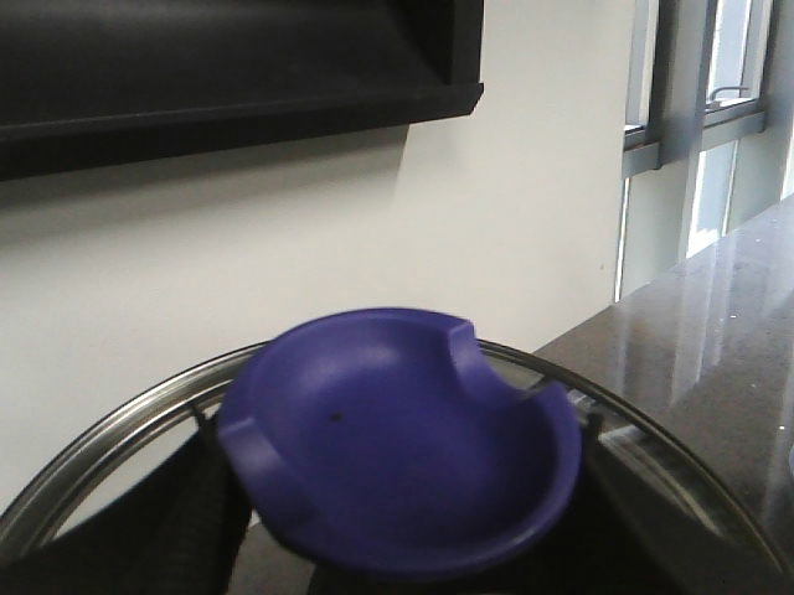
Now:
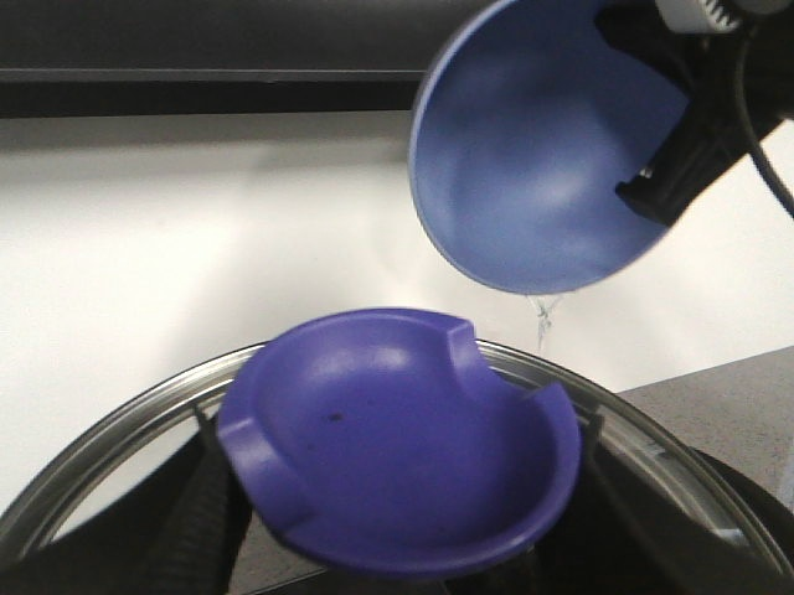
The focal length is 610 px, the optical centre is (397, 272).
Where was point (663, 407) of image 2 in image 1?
hidden
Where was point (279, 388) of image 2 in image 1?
moved
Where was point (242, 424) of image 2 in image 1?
moved
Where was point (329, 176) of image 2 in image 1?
[103, 237]
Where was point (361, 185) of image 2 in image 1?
[148, 241]
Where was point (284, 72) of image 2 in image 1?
[16, 125]
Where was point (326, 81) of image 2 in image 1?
[80, 130]
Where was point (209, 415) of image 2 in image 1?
on the gripper
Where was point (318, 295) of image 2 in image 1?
[112, 382]
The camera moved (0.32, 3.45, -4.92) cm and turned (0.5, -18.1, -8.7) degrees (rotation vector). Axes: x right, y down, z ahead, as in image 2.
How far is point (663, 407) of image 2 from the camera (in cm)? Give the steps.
Same point in image 1: hidden, so can't triangulate
Depth by eye ≈ 62.1 cm
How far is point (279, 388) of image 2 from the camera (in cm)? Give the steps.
Same point in image 1: it moved, so can't triangulate
Depth by eye ≈ 11.9 cm
